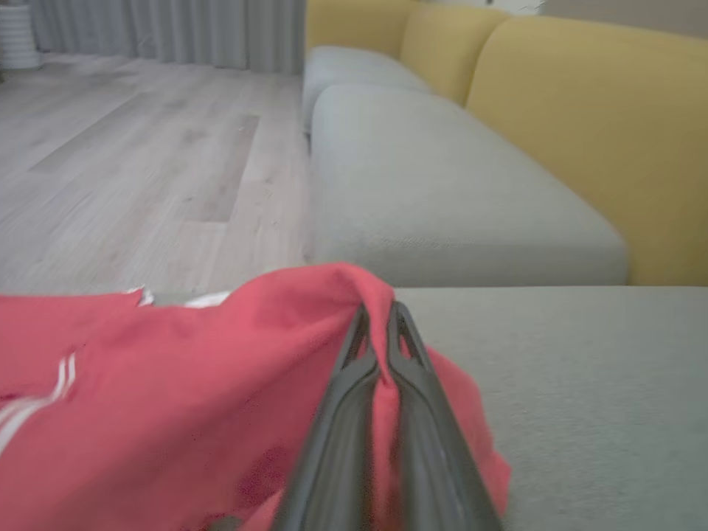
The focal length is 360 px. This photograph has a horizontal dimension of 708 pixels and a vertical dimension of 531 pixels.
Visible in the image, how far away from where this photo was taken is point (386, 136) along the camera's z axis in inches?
34.63

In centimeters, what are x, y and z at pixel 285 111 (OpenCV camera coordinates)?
(-42.1, -94.9, 229.6)

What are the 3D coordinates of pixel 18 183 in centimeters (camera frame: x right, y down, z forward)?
(-112.5, -27.7, 125.5)

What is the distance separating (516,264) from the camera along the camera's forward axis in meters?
0.59

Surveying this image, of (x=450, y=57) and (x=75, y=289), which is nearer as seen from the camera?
(x=75, y=289)

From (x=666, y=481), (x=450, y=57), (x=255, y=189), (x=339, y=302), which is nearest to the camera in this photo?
(x=339, y=302)

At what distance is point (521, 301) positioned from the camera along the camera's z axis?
1.282ft

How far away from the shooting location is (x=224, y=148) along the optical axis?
66.50 inches

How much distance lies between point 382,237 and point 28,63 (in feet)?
10.45

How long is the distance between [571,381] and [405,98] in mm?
1174

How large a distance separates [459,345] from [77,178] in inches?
59.41

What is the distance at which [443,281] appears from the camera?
57.6cm

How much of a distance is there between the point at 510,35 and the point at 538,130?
43.6cm

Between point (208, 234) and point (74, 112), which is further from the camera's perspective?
point (74, 112)

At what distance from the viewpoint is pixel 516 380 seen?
0.952 feet

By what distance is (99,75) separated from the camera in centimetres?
255.4

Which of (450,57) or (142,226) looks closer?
(142,226)

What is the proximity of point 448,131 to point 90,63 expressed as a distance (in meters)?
3.14

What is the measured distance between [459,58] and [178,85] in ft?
6.34

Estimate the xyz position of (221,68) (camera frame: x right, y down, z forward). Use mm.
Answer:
(-1116, -1672, 3173)

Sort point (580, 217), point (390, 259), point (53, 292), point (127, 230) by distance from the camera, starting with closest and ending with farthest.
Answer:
point (390, 259)
point (580, 217)
point (53, 292)
point (127, 230)

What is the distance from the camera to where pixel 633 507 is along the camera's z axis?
0.21 meters

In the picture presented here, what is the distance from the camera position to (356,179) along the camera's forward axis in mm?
697
